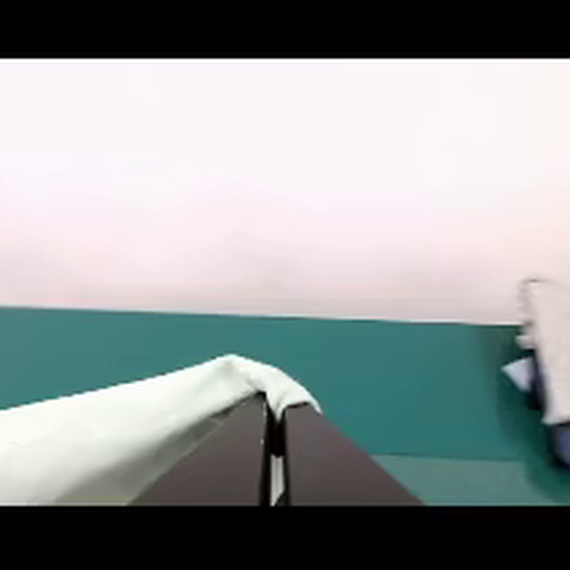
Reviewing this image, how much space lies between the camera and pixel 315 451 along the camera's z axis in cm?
12.7

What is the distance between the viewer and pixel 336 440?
133mm

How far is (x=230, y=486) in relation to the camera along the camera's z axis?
0.108m

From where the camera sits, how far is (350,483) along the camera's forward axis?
111mm

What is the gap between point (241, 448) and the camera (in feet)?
0.411

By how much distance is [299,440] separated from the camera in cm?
13.7

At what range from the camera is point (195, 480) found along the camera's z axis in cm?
11.0

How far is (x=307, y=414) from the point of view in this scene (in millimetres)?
151

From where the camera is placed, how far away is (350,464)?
12.0cm
